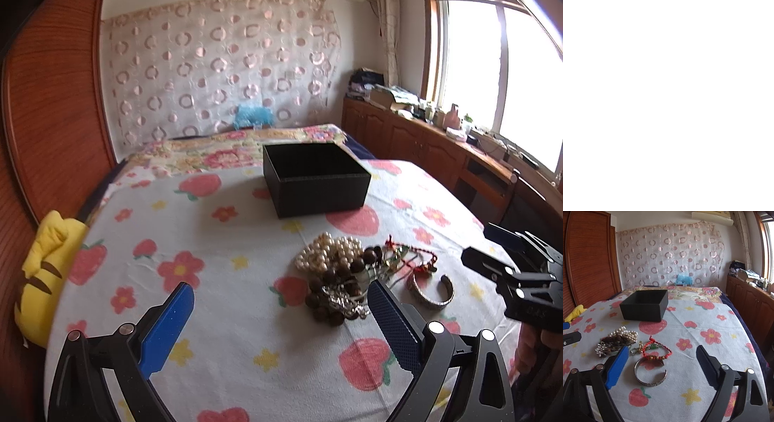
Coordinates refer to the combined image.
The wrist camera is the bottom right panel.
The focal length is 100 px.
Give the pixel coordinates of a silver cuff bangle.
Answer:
(650, 373)

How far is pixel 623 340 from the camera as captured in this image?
0.191 m

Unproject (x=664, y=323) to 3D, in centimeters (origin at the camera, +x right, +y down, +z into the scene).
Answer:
(-1.0, 2.0, 28.0)

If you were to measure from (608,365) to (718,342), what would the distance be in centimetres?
22.2

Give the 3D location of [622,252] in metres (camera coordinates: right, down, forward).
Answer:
(-1.046, -1.515, 1.794)

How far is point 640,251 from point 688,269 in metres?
1.123

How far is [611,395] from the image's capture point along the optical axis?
108 mm

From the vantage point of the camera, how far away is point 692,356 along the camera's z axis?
0.605 ft

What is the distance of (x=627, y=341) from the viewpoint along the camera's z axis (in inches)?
7.77

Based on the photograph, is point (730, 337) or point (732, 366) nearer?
point (732, 366)

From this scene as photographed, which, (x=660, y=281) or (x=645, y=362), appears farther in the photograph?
(x=660, y=281)

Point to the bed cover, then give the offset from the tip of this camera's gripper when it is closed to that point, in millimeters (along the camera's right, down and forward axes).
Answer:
[695,324], offset (82, -19, 143)

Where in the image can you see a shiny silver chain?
(600,350)

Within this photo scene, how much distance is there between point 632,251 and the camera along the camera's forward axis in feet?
5.888

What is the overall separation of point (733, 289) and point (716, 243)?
1012 millimetres

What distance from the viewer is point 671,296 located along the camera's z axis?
121.3cm

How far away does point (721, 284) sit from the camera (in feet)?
6.314

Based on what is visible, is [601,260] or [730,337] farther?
[601,260]

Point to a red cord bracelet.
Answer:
(658,350)

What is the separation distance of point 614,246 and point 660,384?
2.615m

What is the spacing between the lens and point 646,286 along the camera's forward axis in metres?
1.530
